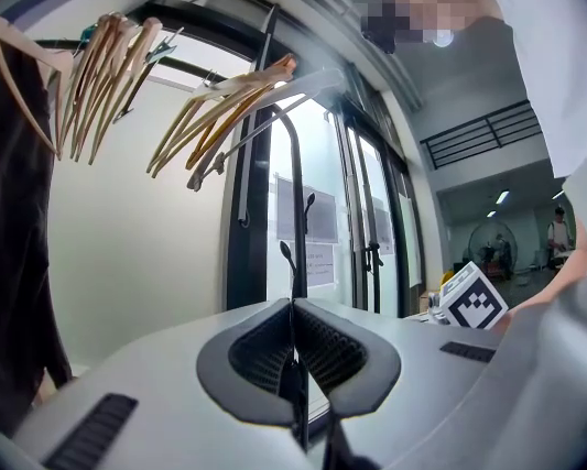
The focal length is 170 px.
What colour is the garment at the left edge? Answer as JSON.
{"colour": "black"}
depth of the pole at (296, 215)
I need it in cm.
38.8cm
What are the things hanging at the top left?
Clothes hangers
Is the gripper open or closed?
The gripper looks nearly closed, with its jaw tips slightly apart.
